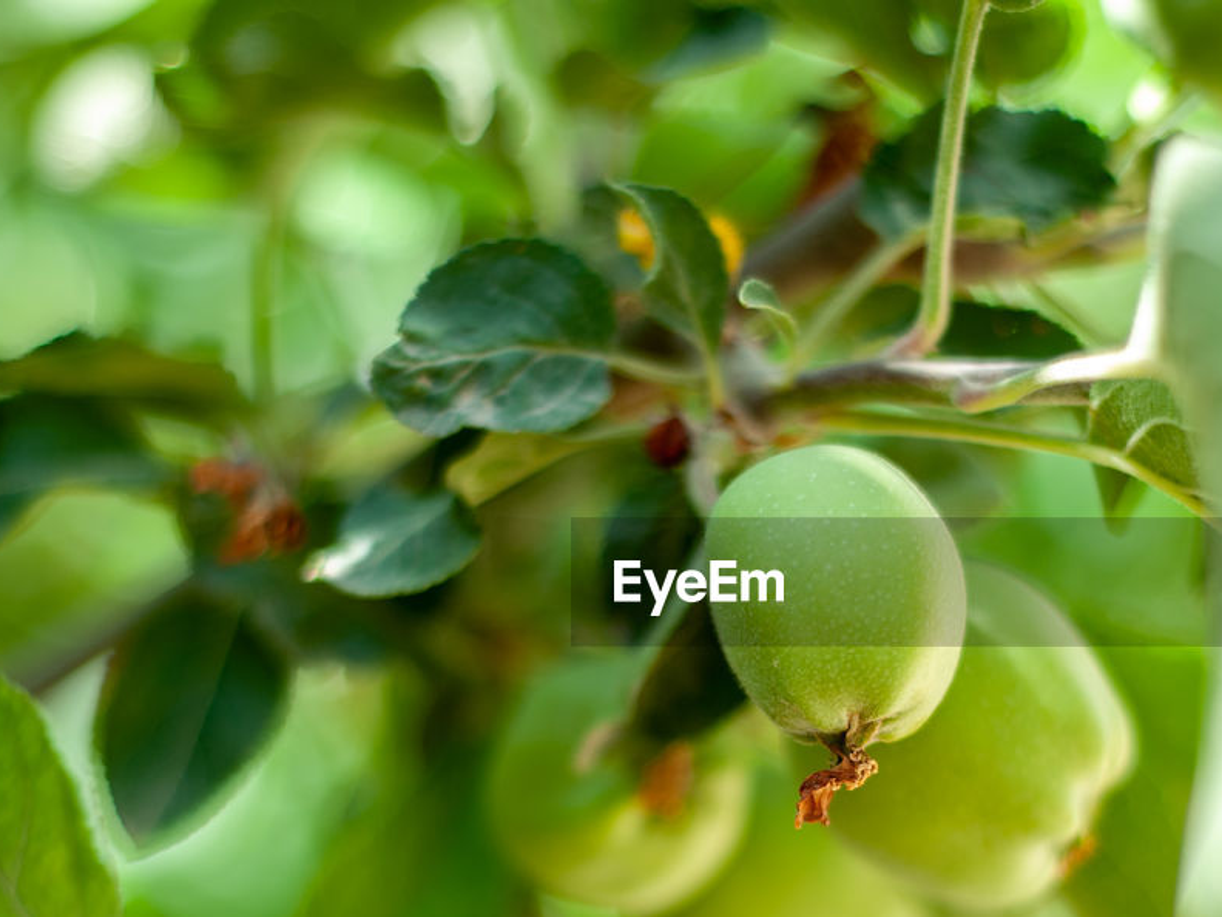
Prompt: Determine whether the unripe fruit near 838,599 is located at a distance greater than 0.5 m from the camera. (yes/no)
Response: no

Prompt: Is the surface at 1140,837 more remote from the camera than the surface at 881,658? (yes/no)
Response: yes

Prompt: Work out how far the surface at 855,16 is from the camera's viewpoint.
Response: 0.30 m

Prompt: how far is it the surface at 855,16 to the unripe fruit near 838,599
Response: 0.13 m

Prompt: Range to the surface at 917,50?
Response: 0.31 m

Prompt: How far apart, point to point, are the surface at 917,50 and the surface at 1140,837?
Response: 0.12 m

